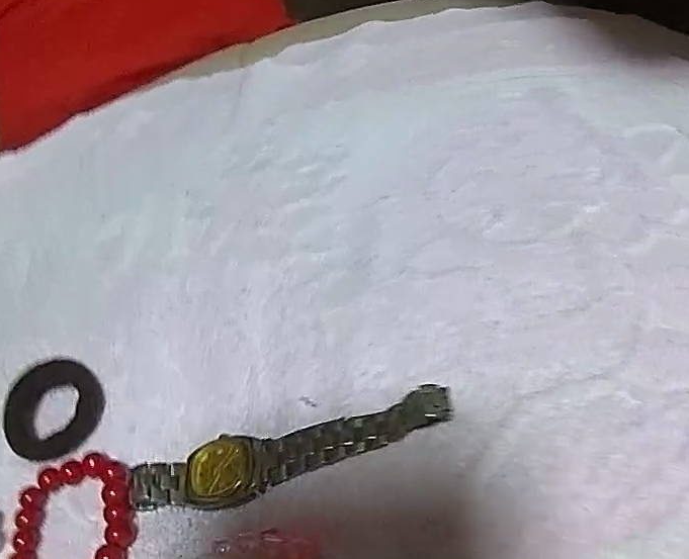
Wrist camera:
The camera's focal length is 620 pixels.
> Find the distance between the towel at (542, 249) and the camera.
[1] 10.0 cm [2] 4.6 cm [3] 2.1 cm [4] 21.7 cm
4
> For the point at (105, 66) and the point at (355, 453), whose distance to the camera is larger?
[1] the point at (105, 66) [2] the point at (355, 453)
1
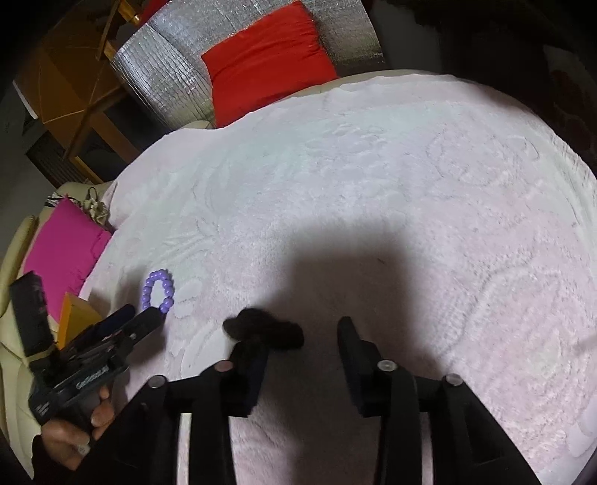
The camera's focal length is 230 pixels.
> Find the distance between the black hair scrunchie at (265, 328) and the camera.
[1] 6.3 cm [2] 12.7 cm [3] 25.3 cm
2
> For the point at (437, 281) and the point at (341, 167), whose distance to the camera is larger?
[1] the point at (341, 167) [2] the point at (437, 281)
1
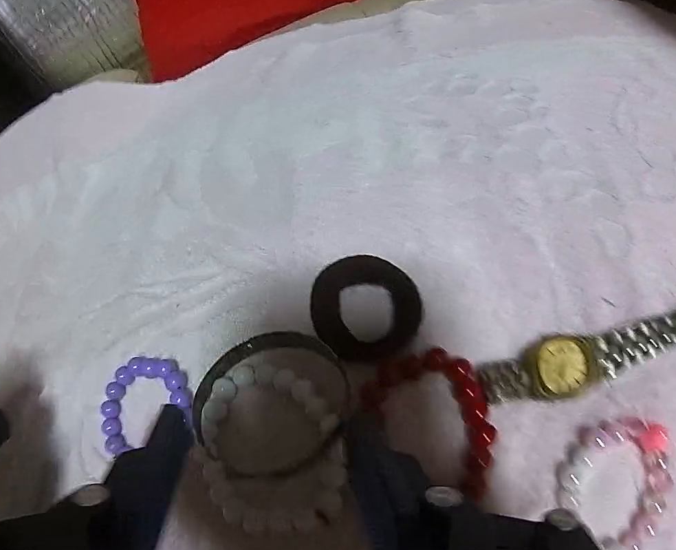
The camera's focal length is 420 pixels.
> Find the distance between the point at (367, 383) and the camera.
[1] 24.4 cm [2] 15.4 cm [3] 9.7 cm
2
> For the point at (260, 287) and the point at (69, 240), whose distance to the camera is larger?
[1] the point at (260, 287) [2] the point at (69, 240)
2
